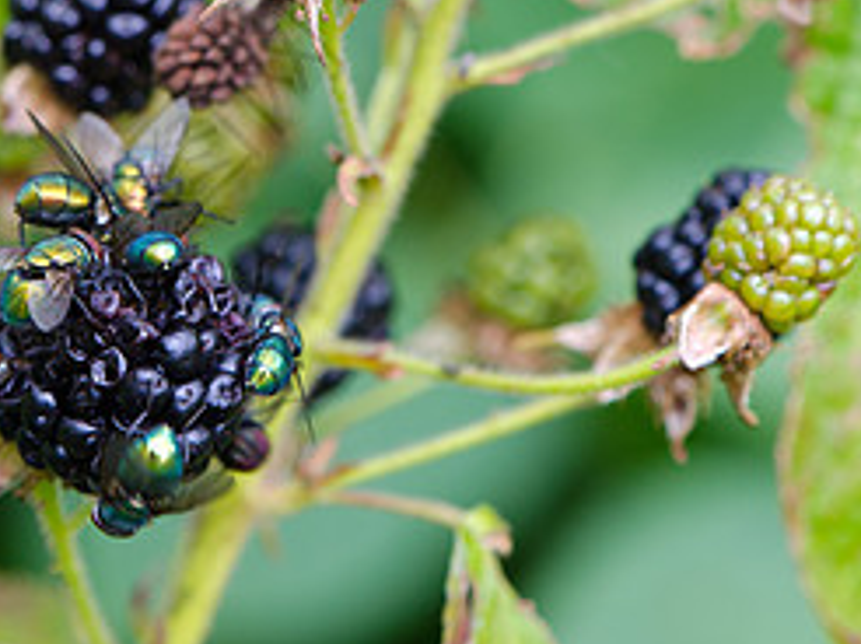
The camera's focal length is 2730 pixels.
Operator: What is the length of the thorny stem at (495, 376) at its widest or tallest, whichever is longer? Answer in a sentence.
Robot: Tip to tip, the thorny stem at (495, 376) measures about 25 millimeters.
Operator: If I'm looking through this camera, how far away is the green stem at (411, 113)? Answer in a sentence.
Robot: The green stem at (411, 113) lies at roughly 197 millimeters from the camera.
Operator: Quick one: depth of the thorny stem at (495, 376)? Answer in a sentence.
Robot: The distance from the camera to the thorny stem at (495, 376) comes out to 192 millimeters.
